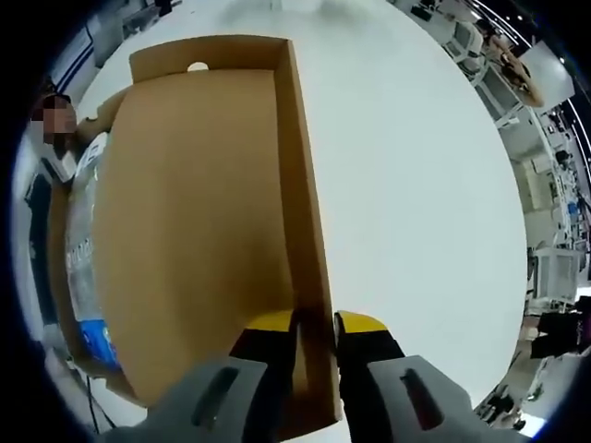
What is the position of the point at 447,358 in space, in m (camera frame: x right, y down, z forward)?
(0.209, 0.200, 0.179)

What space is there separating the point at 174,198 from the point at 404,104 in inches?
12.25

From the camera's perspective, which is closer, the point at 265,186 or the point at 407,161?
the point at 265,186

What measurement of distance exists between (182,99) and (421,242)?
293 mm

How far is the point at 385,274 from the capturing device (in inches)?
7.11

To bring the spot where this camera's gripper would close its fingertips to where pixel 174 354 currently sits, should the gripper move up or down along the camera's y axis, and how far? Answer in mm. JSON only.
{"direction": "down", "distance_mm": 50}

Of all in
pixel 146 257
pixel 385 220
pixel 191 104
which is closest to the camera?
pixel 146 257

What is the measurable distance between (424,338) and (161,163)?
330mm

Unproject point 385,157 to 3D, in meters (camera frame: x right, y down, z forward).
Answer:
(0.089, -0.076, 0.201)

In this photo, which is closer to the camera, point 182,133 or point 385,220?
point 182,133

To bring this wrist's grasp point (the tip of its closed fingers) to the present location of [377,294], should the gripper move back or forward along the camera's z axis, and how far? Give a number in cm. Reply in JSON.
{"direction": "forward", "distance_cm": 4.9}

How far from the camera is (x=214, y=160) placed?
13.3cm

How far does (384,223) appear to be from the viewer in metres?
0.188

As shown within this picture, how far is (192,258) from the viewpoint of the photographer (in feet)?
0.397

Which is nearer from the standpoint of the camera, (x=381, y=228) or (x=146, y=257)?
(x=146, y=257)

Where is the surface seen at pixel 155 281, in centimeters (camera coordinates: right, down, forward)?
(-11.4, 4.3, 11.0)

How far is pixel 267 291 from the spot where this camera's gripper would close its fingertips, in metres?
0.040

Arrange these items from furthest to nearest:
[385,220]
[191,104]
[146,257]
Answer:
[385,220] → [191,104] → [146,257]

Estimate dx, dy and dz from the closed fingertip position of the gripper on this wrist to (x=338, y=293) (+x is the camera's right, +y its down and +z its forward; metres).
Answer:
(0.018, 0.009, 0.043)

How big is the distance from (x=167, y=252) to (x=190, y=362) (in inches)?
3.57

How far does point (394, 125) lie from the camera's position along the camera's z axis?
21.2 cm

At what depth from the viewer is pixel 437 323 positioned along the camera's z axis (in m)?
0.183

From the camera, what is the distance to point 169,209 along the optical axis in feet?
0.393

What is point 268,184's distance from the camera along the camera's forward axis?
0.463ft

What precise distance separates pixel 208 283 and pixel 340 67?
1.040 ft

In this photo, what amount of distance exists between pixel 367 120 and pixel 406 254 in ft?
0.535

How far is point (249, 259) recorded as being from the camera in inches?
5.15
